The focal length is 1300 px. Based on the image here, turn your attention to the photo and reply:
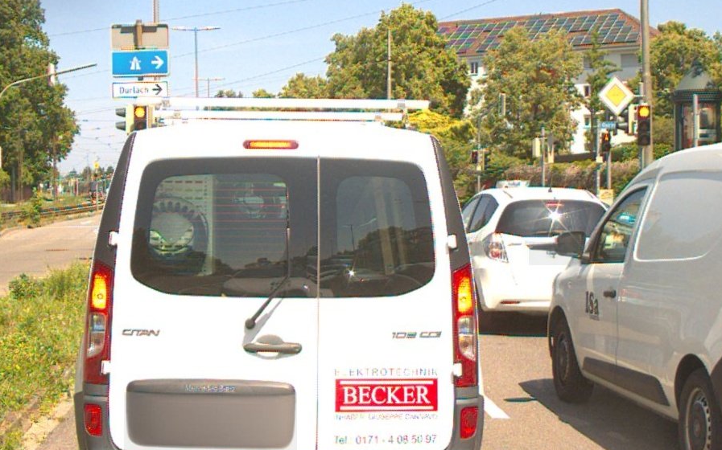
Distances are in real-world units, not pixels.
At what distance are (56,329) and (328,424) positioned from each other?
6431 millimetres

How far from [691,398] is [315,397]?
2.85 meters

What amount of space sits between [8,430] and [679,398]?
12.5 feet

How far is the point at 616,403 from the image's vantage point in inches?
375

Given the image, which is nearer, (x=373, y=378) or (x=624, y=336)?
(x=373, y=378)

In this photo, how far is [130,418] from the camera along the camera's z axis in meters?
5.25

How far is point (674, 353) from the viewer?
748cm

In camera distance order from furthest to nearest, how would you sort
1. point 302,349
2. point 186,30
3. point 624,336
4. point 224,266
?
point 186,30 → point 624,336 → point 224,266 → point 302,349

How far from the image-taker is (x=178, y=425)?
521 centimetres

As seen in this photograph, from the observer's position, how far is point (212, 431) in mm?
5249

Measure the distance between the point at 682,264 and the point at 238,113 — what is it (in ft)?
8.85

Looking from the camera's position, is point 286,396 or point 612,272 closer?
point 286,396

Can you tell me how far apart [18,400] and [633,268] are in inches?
156

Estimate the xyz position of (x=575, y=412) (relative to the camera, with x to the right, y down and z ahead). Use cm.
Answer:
(149, 125, 924)

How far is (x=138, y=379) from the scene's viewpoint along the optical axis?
5228 millimetres

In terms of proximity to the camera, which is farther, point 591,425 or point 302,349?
point 591,425

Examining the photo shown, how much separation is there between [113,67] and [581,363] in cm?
1900

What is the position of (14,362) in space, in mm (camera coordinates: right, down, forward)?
(-2363, 902, 8781)

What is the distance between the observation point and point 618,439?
8107mm

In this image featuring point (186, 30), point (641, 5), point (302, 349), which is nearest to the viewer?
point (302, 349)

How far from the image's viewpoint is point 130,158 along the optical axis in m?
5.23

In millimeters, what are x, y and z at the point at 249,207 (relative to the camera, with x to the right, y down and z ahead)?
(-606, -88, 7041)

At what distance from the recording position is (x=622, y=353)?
8.40 metres
